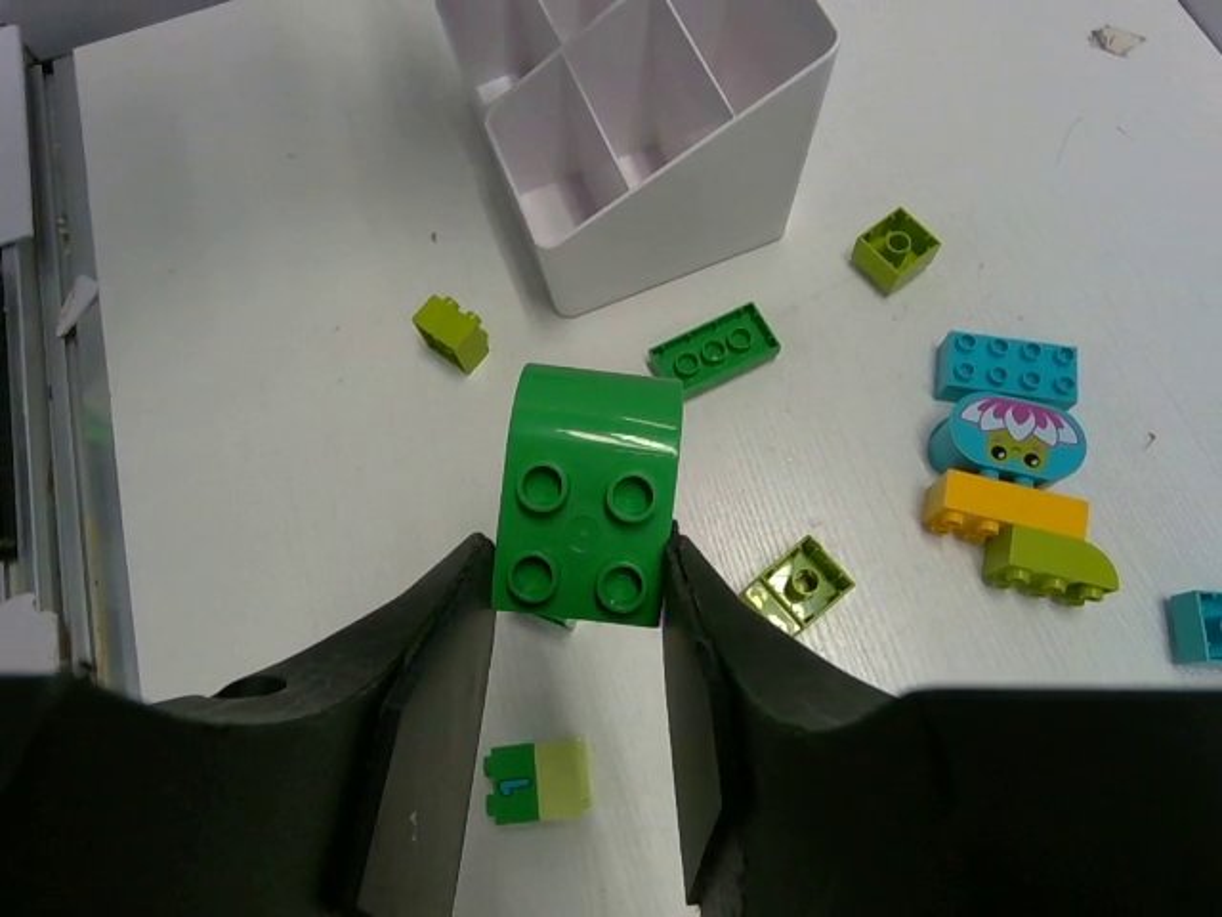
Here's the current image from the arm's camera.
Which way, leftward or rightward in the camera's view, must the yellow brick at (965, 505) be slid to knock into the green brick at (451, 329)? Leftward
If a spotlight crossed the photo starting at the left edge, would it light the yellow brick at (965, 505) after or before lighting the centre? After
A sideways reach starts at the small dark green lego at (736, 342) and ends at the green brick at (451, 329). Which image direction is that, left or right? Left
